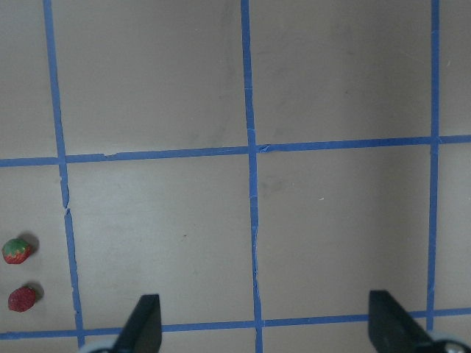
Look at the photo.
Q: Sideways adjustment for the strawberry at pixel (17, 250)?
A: 29.3 centimetres to the left
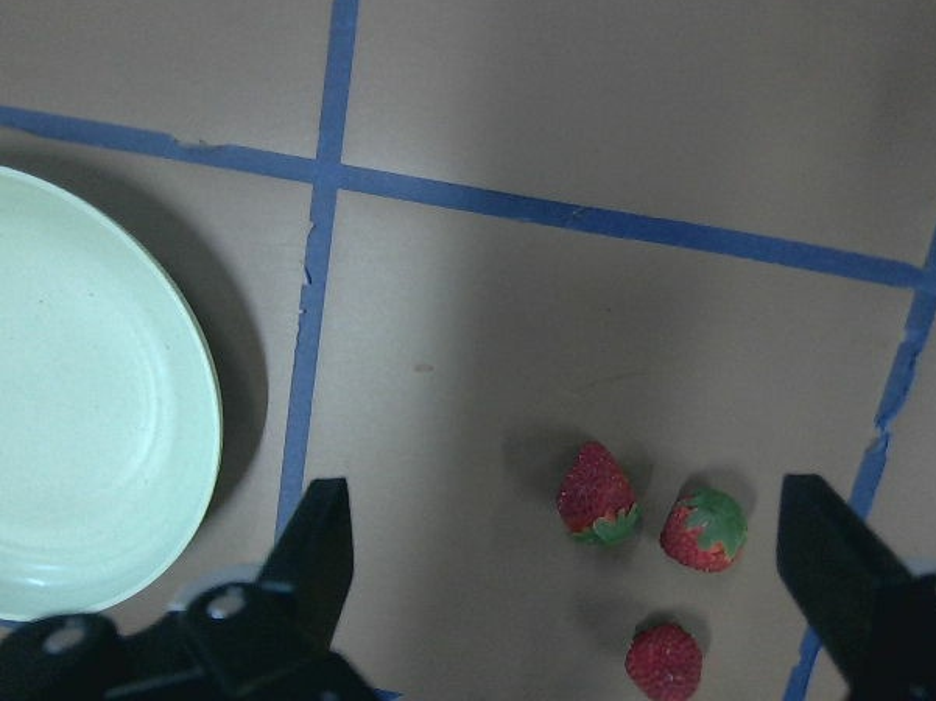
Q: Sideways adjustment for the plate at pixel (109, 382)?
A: 18.3 centimetres to the left
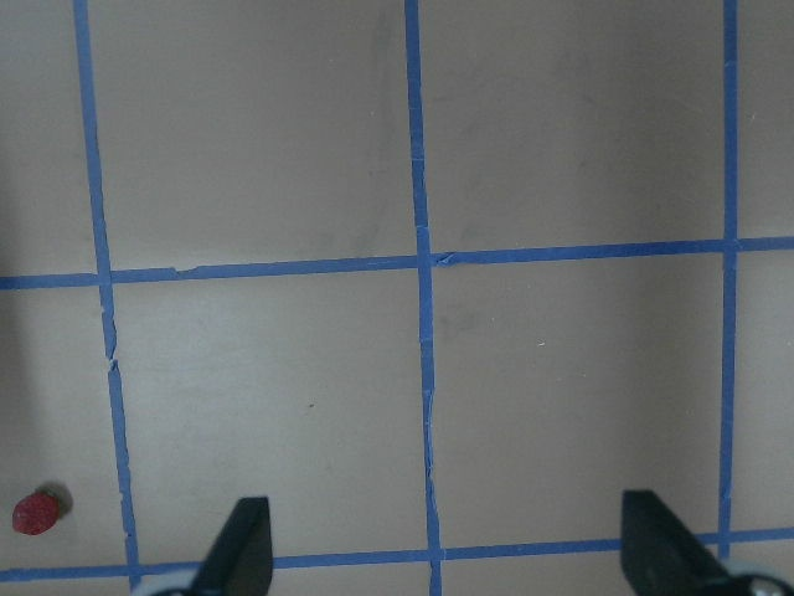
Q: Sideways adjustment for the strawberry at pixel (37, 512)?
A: 29.1 centimetres to the left
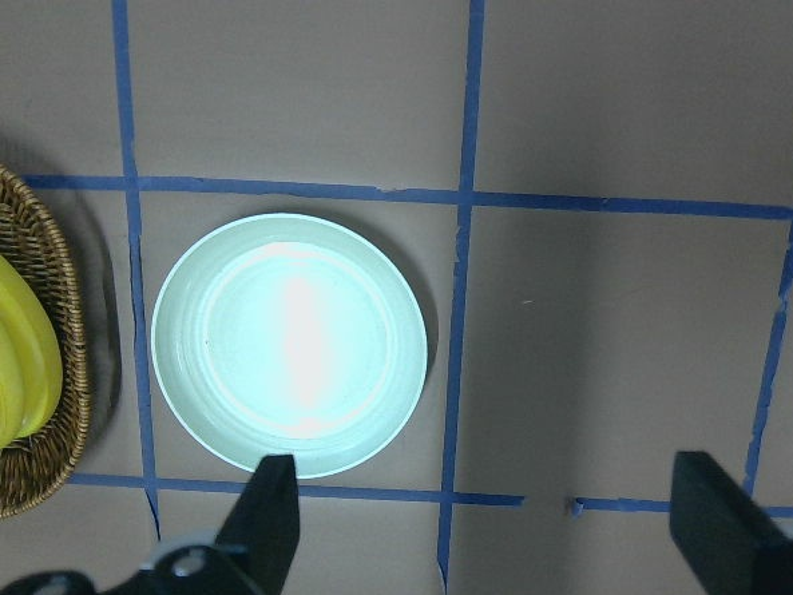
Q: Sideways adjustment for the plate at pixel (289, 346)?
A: 13.0 centimetres to the left
